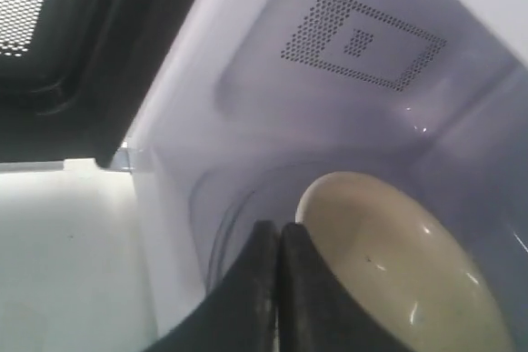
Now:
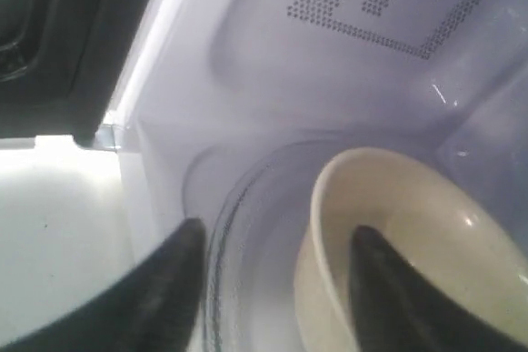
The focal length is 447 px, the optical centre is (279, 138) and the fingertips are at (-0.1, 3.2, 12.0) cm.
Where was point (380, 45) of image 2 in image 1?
[360, 79]
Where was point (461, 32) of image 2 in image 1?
[430, 68]
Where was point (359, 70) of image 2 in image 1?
[342, 101]
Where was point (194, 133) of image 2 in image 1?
[199, 156]
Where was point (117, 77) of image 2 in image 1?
[137, 110]
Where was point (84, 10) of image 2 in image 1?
[117, 57]
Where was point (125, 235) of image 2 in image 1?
[138, 243]
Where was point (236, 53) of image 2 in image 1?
[238, 89]
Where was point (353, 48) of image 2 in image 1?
[338, 83]
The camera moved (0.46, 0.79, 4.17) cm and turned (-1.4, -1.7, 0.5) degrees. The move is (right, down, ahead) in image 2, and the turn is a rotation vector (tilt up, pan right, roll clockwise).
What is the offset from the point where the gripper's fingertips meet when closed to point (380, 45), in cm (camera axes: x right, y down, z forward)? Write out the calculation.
In image 1: (360, 79)
Lens distortion: small
Corrected for the turn = (360, 79) rotated by (1.4, 1.7, -0.5) degrees = (374, 67)
Disparity in y = 67 − 45 = 22 px
Pixels from centre = 67 − 138 = -71 px
Depth = (focal length × move down − pixels from centre × move ahead) ÷ disparity = (447 × 0.79 − (-71) × 4.17) ÷ 22 = (353.13 − (-296.07)) ÷ 22 = 649.2 ÷ 22 = 29.5 cm
Right of the camera = (x − centre x) × depth ÷ focal length = (380 − 279) × 29.5 ÷ 447 = 6.7 cm
Down from the camera = (y − centre y) × depth ÷ focal length = (45 − 138) × 29.5 ÷ 447 = -6.1 cm
From the fingertips = (right, down, depth) − fingertips = (6.7, -6.1, 29.5) − (-0.1, 3.2, 12.0) = (6.8, -9.3, 17.5) cm
Between the fingers? no
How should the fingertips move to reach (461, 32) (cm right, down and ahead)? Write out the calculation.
In image 1: (430, 68)
Lens distortion: small
Corrected for the turn = (430, 68) rotated by (1.4, 1.7, -0.5) degrees = (445, 55)
Disparity in y = 55 − 32 = 23 px
Pixels from centre = 55 − 138 = -83 px
Depth = (focal length × move down − pixels from centre × move ahead) ÷ disparity = (447 × 0.79 − (-83) × 4.17) ÷ 23 = (353.13 − (-346.11)) ÷ 23 = 699.24 ÷ 23 = 30.4 cm
Right of the camera ≈ 12.2 cm
Down from the camera ≈ -7.1 cm
From the fingertips = (right, down, depth) − fingertips = (12.2, -7.1, 30.4) − (-0.1, 3.2, 12.0) = (12.3, -10.3, 18.4) cm
Between the fingers? no
